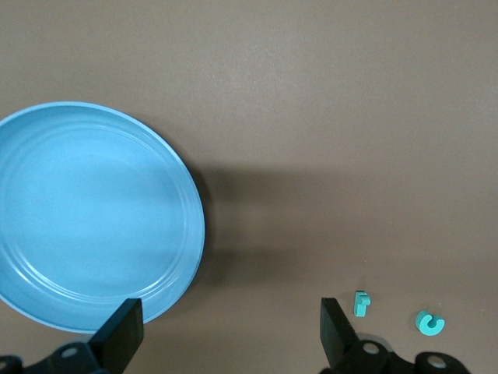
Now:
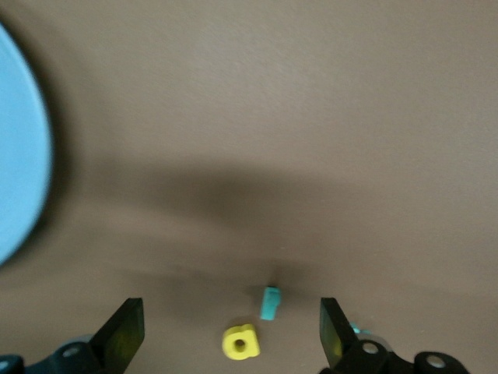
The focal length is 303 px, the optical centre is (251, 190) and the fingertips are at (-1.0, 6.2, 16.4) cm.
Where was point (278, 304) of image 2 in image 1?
[368, 303]
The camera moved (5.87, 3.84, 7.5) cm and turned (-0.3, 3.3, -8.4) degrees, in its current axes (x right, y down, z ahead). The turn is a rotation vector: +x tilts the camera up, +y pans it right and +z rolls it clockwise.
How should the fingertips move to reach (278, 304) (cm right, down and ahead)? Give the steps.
Same point in image 1: (368, 303)
Lens distortion: small
Without the rotation = (368, 303) rotated by (0.3, -3.3, 8.4) degrees = (331, 313)
Disparity in x = 331 - 278 = 53 px
Pixels from centre = 331 - 251 = 80 px
Depth = (focal length · move right - pixels from centre · move ahead) / disparity = (303 · 5.87 - 80 · 7.5) / 53 = (1778.61 - 600) / 53 = 1178.61 / 53 = 22.2 cm
Right of the camera = (x - centre x) · depth / focal length = (278 - 251) · 22.2 / 303 = 2.0 cm
Down from the camera = (y - centre y) · depth / focal length = (304 - 190) · 22.2 / 303 = 8.4 cm
From the fingertips = (right, down, depth) - fingertips = (2.0, 8.4, 22.2) - (-1.0, 6.2, 16.4) = (3.0, 2.2, 5.8) cm
Would the fingertips close on that exact spot? no
